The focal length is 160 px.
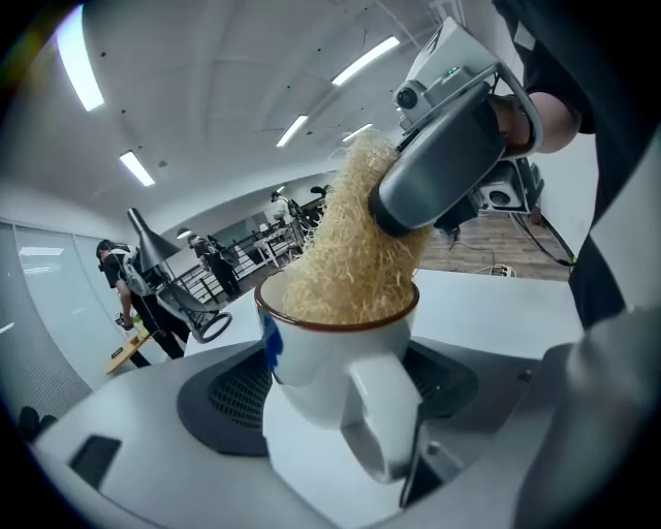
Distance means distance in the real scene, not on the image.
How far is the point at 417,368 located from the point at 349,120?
615.9 cm

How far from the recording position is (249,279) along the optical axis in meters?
3.751

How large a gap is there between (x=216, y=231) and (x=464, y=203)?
201.73 inches

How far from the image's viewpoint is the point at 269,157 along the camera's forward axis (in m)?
3.780

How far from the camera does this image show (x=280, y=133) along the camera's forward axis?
136.11 inches

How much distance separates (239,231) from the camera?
13.496 ft

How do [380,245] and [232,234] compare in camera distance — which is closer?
[380,245]

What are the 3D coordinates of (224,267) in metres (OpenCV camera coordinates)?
(-2.188, 0.091, 2.793)

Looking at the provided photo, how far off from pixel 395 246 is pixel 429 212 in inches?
0.69

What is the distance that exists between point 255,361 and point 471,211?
0.626ft

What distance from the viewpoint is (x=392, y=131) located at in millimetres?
4227

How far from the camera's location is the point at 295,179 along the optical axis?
468.5 centimetres

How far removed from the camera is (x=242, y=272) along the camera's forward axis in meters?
4.063

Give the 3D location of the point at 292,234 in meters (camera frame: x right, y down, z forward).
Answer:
(-1.055, -0.758, 4.018)

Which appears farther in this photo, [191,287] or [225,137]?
[191,287]

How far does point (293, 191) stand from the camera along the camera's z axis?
476.9cm

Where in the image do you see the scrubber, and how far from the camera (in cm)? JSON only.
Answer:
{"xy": [355, 254], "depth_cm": 5.3}

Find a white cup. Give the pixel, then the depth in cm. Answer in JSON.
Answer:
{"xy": [328, 362], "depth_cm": 4.9}

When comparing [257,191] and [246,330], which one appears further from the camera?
[257,191]
